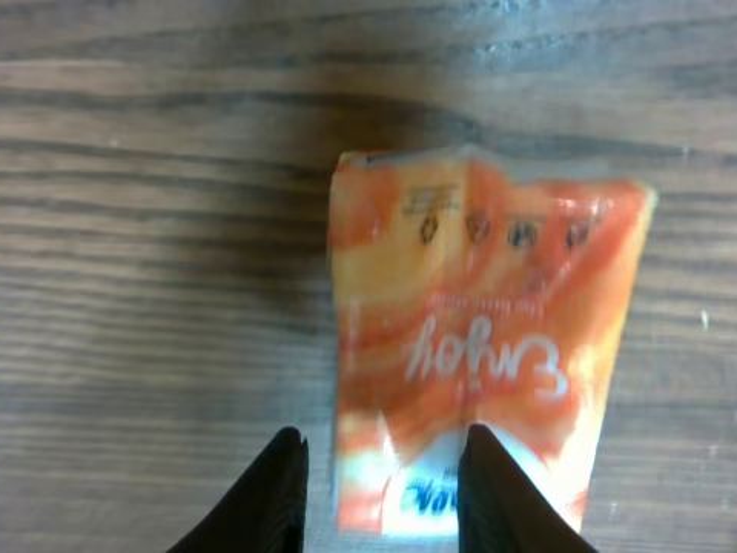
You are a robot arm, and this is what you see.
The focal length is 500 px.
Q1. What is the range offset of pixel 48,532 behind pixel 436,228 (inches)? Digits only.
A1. 2.4

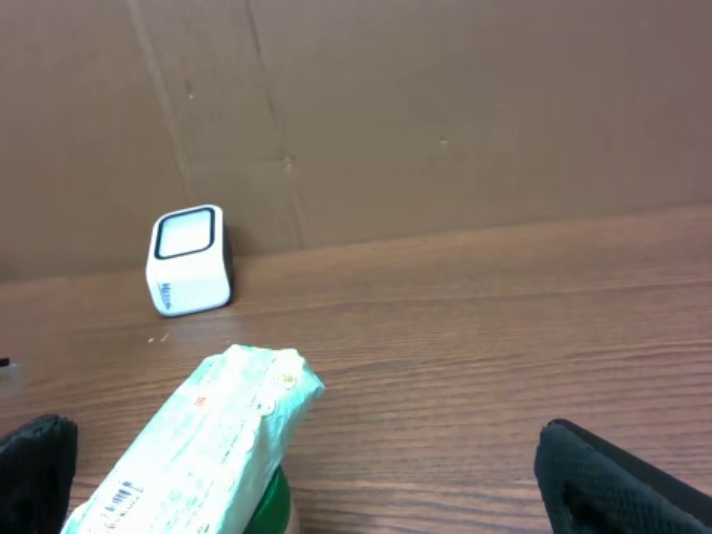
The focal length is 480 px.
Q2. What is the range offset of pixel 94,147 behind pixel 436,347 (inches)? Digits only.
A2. 8.3

